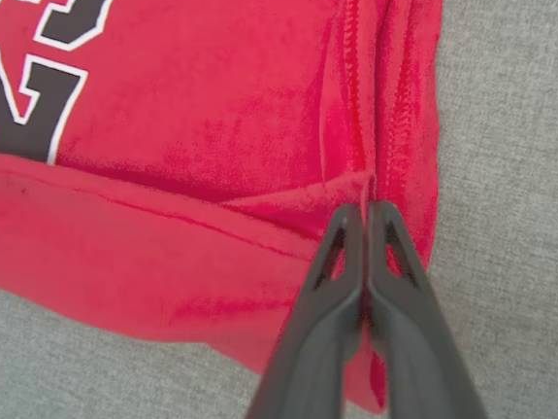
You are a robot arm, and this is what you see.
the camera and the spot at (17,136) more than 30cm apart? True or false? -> false
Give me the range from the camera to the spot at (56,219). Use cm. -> 19.4cm
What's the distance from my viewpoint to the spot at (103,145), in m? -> 0.190m
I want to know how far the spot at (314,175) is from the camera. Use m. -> 0.161m
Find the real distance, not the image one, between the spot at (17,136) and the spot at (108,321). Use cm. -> 8.4cm
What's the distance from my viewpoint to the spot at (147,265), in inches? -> 7.0in
